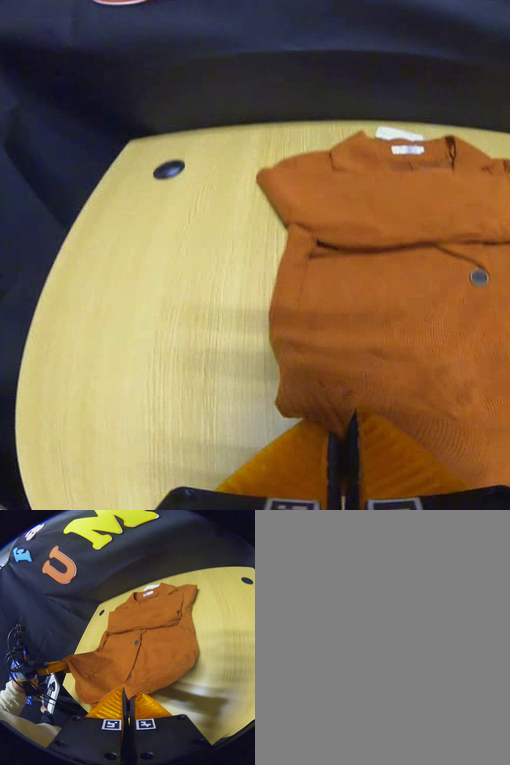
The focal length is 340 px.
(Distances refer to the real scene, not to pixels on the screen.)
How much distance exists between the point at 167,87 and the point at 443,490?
1.652 feet

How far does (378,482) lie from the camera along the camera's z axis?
66mm

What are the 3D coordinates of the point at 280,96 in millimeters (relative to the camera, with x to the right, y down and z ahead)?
(19, -247, 404)

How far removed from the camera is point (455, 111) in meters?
0.383

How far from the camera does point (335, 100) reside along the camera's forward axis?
40.4 centimetres

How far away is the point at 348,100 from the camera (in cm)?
40.2

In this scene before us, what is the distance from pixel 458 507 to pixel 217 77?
48.4 cm

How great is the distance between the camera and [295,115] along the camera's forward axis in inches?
17.18

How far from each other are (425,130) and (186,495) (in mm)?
531

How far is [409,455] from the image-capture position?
0.079 metres

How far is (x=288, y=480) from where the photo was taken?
0.073 meters

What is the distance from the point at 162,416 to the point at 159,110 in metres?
0.433

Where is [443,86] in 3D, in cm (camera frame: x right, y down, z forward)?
(23.7, -27.8, 34.7)

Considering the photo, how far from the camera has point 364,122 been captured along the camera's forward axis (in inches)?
17.10

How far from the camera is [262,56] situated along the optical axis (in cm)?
35.0

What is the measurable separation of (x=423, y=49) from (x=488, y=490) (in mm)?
471

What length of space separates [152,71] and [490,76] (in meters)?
0.458

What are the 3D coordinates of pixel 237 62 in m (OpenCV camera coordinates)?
(-0.043, -0.279, 0.358)
